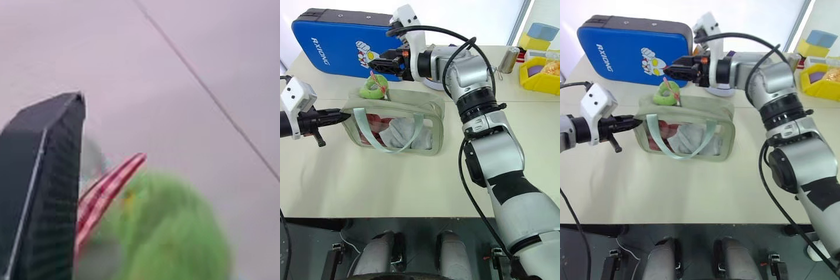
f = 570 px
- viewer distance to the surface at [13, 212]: 6.6 centimeters.
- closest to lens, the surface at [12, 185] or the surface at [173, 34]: The surface at [12, 185].
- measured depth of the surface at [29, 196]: 6.7 centimeters.
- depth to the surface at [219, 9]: 47.8 centimeters.
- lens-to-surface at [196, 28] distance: 46.5 centimeters.
